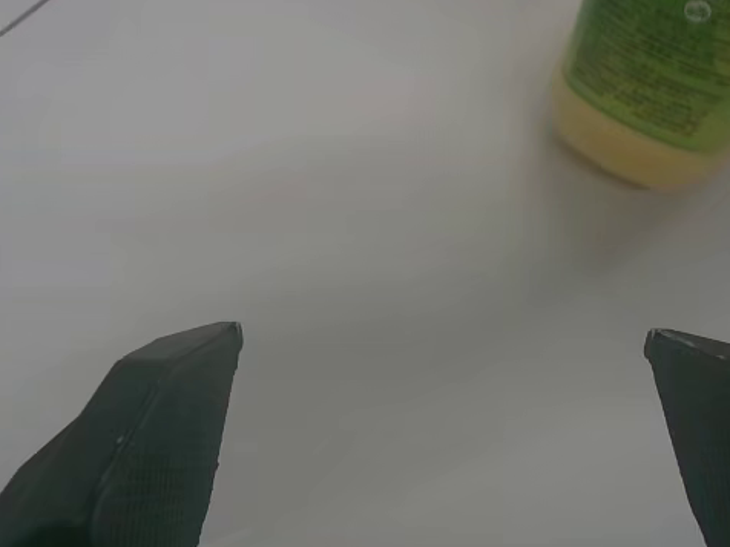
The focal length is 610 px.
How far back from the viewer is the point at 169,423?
0.072 metres

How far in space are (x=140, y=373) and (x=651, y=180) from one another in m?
0.153

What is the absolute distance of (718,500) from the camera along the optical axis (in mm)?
75

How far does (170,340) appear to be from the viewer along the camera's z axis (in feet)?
0.282

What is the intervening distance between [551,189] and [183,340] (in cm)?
13.9

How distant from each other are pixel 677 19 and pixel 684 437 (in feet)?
0.311

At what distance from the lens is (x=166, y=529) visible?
71mm

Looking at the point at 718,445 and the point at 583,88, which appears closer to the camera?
the point at 718,445

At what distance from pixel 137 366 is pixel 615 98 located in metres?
0.136

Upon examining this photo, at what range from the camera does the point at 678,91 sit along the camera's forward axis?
0.144 m

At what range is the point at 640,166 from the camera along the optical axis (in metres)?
0.169

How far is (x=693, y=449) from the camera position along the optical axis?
83 millimetres

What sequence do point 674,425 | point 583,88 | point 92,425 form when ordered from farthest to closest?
point 583,88
point 674,425
point 92,425

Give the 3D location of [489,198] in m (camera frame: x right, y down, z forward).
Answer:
(0.039, -0.024, 0.191)

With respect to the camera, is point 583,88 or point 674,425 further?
point 583,88

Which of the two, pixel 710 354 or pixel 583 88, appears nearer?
pixel 710 354

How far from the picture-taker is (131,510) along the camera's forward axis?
63 millimetres

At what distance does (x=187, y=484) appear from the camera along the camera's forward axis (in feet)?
0.255

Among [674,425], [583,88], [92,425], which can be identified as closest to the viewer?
[92,425]

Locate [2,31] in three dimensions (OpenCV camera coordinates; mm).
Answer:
(-136, -91, 241)

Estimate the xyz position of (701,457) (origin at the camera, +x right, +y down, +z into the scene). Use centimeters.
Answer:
(4.7, 2.6, 8.0)

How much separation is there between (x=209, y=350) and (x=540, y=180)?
0.447ft

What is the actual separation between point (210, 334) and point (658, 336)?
0.232 ft
